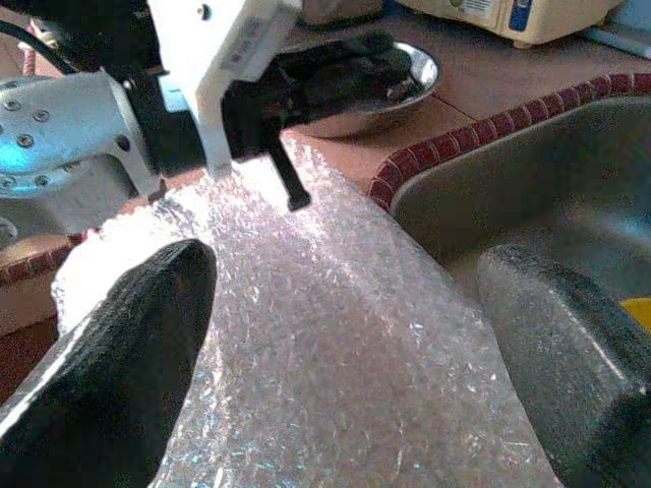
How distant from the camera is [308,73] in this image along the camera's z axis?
0.20 meters

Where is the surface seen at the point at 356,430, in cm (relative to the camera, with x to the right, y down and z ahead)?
(1.1, 6.4, 13.7)

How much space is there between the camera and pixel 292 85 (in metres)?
0.19

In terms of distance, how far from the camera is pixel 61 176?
16.2 centimetres

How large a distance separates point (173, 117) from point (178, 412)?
0.425ft

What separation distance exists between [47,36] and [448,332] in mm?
488

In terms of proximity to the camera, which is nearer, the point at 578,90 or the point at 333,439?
the point at 333,439

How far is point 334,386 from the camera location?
5.87 inches

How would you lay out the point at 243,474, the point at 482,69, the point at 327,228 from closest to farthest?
the point at 243,474
the point at 327,228
the point at 482,69

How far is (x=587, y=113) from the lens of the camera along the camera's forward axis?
0.35 m

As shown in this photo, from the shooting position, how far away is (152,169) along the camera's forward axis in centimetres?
17.9

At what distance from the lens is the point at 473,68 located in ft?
1.27

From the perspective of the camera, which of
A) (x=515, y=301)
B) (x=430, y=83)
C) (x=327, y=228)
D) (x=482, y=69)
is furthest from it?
(x=482, y=69)

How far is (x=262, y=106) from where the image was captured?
0.600ft

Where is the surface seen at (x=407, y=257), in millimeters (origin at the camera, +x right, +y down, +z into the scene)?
(37, 8, 185)

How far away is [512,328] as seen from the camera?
0.09m

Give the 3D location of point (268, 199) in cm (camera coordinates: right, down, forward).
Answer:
(-3.2, -2.2, 23.1)

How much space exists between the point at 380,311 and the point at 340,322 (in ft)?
0.06

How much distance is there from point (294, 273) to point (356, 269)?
29 millimetres

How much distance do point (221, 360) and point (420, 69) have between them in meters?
0.30

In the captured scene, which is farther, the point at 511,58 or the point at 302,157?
the point at 511,58

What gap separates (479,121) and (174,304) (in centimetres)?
30.7

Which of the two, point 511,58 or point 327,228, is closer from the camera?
point 327,228
